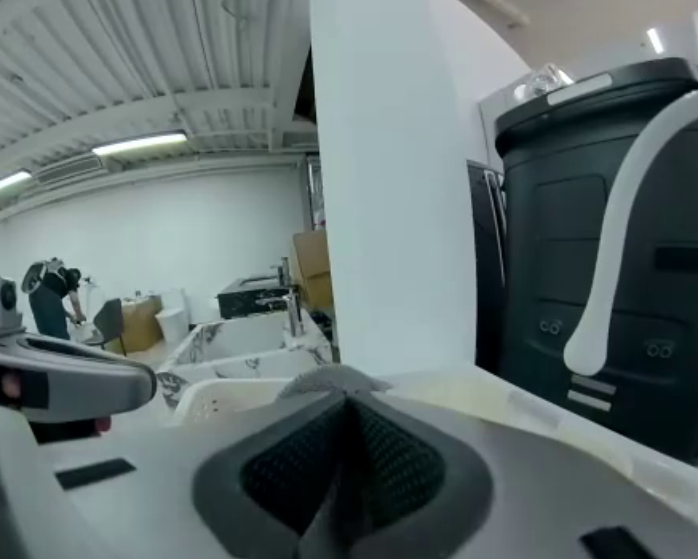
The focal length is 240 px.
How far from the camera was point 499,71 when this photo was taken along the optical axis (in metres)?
1.631

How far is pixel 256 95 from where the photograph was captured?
212.2 cm

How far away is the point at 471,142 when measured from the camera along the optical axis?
154.2 centimetres

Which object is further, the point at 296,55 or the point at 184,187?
the point at 184,187

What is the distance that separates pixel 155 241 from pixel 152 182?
946mm

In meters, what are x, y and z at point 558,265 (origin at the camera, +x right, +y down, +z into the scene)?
(0.437, -0.027, 0.407)

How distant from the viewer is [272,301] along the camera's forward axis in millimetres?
1431

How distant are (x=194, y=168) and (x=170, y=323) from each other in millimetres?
2299

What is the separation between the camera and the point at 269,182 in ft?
11.763

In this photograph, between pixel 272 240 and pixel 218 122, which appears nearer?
pixel 218 122

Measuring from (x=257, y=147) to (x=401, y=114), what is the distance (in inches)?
151.48

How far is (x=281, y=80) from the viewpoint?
1819 mm

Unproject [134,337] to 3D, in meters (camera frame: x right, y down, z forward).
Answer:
(-2.726, 0.749, 2.453)

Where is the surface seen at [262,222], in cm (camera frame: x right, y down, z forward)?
(-134.5, -88.1, 358.8)

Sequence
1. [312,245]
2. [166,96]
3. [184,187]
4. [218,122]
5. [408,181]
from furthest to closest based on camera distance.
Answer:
[184,187] → [218,122] → [166,96] → [312,245] → [408,181]

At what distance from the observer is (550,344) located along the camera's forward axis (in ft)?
1.419

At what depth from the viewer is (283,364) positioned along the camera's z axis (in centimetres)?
58.5

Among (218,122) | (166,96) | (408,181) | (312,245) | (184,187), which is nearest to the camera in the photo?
(408,181)

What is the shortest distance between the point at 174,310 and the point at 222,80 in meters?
3.024

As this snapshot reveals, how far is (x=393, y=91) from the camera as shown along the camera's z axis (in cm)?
36.0

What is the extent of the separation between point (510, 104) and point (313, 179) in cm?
176.3

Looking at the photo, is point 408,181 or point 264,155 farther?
point 264,155

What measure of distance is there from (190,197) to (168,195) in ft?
1.222
